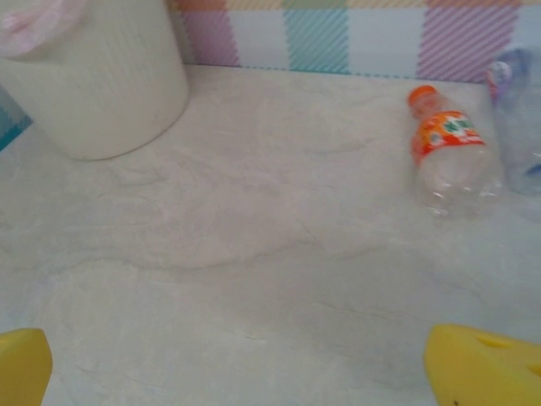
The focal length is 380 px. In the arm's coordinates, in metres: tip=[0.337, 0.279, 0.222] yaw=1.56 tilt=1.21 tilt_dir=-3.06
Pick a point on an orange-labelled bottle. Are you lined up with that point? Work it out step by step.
Orange-labelled bottle: at (447, 150)
Going straight down, the gripper lands: below the picture
Offset right in the picture ≈ 0.149 m
Offset up in the picture ≈ 0.206 m
Picture right, in the arm's axes = (cos(yaw), sin(yaw)) = (cos(1.56), sin(1.56)) = (0.011, 1.000)
Picture up, in the arm's axes = (-sin(yaw), cos(yaw)) = (-1.000, 0.011)
Move = offset right × picture right + offset up × picture up = 0.149 × (0.011, 1.000) + 0.206 × (-1.000, 0.011) = (-0.204, 0.151) m
Target = tip + move = (0.337, 0.279) + (-0.204, 0.151) = (0.133, 0.430) m
Length of the move = √((-0.204)² + 0.151²) = 0.254 m
Lined up (within 0.02 m)? 0.254 ≥ 0.02, so no
